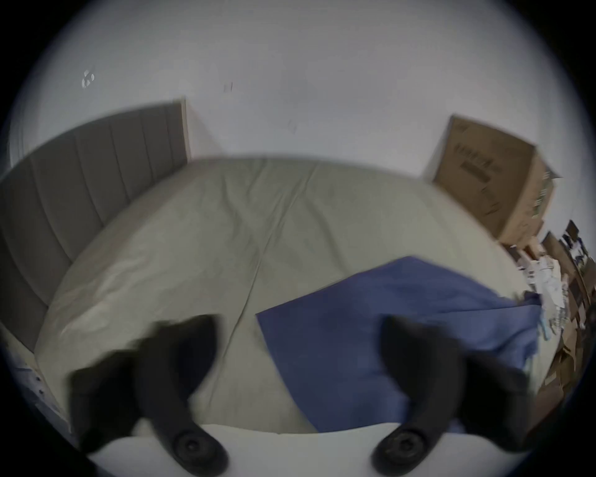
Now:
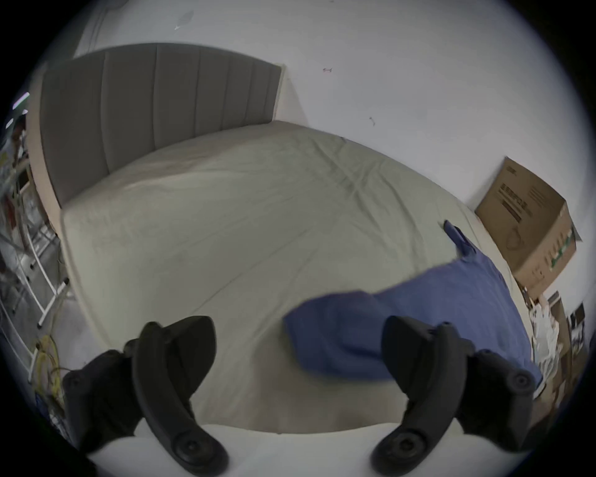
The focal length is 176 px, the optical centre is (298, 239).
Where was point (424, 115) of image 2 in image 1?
[350, 99]
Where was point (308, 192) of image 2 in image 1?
[193, 307]
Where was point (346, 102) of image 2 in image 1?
[258, 115]
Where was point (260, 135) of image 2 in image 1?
[162, 200]
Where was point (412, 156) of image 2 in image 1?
[348, 149]
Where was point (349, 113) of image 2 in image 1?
[265, 126]
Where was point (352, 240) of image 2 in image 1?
[249, 381]
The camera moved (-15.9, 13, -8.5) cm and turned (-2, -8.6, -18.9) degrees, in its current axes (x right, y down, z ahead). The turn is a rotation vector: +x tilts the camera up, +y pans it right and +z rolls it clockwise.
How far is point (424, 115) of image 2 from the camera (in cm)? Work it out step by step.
In image 1: (350, 99)
Lens distortion: too large to triangulate
Estimated depth ≈ 66.7 cm
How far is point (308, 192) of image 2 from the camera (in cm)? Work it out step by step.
In image 1: (193, 307)
Lens distortion: too large to triangulate
Estimated depth ≈ 32.3 cm
